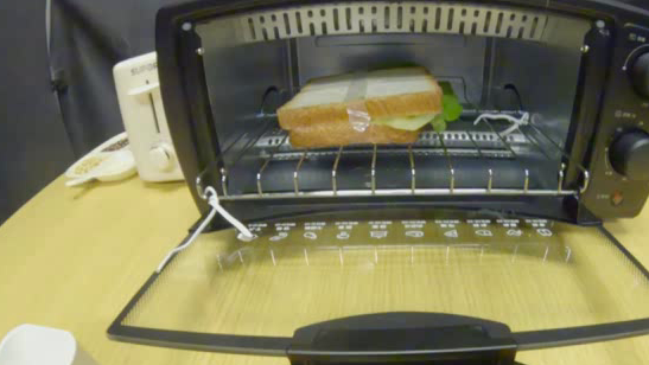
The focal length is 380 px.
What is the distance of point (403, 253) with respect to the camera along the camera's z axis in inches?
9.19

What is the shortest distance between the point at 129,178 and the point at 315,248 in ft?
0.98

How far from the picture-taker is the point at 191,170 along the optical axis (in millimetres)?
239

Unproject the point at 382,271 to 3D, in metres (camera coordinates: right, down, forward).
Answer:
(0.033, 0.060, 0.216)

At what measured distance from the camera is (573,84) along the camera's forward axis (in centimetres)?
19.1

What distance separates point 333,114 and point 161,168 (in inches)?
8.62

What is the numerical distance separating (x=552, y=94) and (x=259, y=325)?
0.25 metres

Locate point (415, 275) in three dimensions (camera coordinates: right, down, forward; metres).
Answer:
(0.052, 0.061, 0.210)

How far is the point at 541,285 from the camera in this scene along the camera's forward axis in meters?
0.18

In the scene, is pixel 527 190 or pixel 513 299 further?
pixel 527 190

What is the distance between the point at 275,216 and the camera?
0.25 m

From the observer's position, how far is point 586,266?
7.62 inches

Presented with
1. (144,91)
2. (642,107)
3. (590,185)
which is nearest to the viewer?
(642,107)

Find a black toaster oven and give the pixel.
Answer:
[424, 98]

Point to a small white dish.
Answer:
[101,164]

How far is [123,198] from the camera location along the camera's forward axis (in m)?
0.38

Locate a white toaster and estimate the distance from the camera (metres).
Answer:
(145, 116), 0.336 metres

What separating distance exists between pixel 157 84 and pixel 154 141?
0.06 m

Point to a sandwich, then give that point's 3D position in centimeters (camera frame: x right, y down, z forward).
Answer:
[358, 108], at (1.8, -5.0, 22.0)

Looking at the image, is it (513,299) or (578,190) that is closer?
(513,299)

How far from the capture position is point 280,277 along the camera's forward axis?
0.22 m
